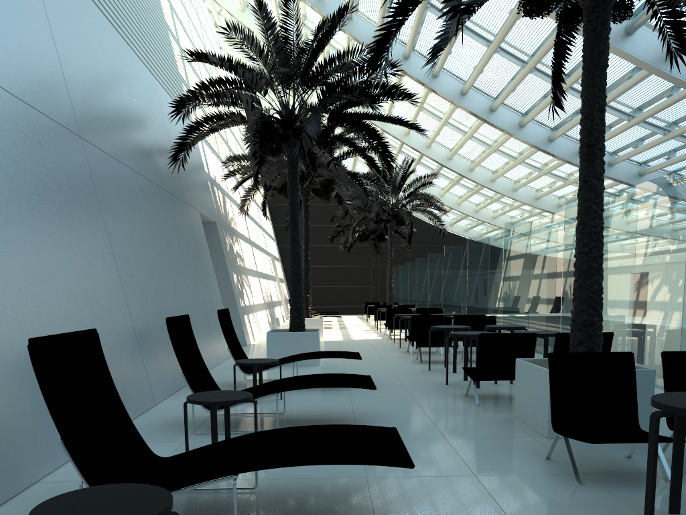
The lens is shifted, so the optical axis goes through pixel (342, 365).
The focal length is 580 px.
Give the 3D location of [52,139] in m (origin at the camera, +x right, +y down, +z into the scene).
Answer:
(-3.00, -2.34, 6.03)

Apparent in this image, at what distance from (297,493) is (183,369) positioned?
7.31 feet

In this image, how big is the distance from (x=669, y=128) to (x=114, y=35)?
41.1 feet

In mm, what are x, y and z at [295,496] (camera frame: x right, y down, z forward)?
(-322, 888, 3984)

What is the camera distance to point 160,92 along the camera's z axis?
11.9m

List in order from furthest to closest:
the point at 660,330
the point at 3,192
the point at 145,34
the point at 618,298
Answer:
the point at 145,34 → the point at 618,298 → the point at 660,330 → the point at 3,192

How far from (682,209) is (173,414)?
6.01m

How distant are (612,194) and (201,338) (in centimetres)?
695

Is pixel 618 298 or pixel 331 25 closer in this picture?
pixel 618 298

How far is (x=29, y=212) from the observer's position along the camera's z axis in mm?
5178

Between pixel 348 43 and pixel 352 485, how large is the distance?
17.5 metres

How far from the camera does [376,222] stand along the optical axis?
24403 millimetres

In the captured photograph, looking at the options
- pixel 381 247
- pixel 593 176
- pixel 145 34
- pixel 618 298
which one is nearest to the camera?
pixel 593 176

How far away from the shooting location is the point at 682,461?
3.57 meters

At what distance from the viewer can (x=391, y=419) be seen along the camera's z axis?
6.37 meters

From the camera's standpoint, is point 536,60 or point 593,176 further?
point 536,60

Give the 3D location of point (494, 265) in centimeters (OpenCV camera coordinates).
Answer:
(344, -228, 1326)

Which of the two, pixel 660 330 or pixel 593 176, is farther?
pixel 660 330

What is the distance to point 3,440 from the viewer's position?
4.03m

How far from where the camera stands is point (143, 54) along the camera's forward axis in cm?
1116

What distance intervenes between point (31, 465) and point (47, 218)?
2482 millimetres

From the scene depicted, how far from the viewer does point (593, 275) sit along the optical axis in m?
5.78

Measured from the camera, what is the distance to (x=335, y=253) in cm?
3565
